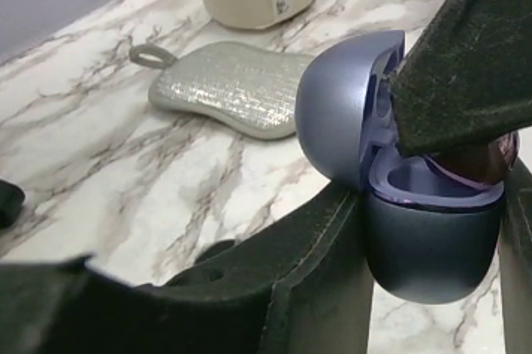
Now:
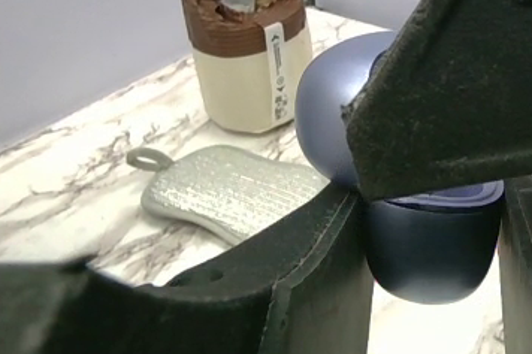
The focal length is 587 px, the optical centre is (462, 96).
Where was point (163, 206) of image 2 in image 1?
[170, 100]
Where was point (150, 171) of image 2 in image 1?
[155, 68]
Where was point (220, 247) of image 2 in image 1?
[230, 136]
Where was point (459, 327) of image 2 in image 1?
hidden
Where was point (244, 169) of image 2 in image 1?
[248, 61]
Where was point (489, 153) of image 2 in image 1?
moved
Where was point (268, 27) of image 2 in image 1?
out of view
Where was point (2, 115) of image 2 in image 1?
[2, 24]
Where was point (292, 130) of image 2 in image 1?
[295, 25]
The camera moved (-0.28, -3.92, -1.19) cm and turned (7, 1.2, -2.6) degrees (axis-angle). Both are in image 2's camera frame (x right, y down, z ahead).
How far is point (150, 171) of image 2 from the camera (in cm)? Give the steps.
In image 1: (155, 68)
Lens distortion: small
Corrected for the turn = (155, 68) rotated by (-7, -1.2, 2.6) degrees = (139, 126)
Shift in y = 126 - 171 = -45 px
Pixels from centre = 126 - 96 = 30 px
Depth = (focal length × move down - pixels from centre × move ahead) / shift = (587 × (-3.92) - 30 × (-1.19)) / (-45) = (-2301.04 - (-35.7)) / (-45) = -2265.34 / (-45) = 50.3 cm
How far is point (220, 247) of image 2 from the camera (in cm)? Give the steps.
In image 1: (230, 136)
Lens distortion: small
Corrected for the turn = (230, 136) rotated by (-7, -1.2, 2.6) degrees = (209, 198)
Shift in y = 198 - 247 = -49 px
Pixels from centre = 198 - 96 = 102 px
Depth = (focal length × move down - pixels from centre × move ahead) / shift = (587 × (-3.92) - 102 × (-1.19)) / (-49) = (-2301.04 - (-121.38)) / (-49) = -2179.66 / (-49) = 44.5 cm
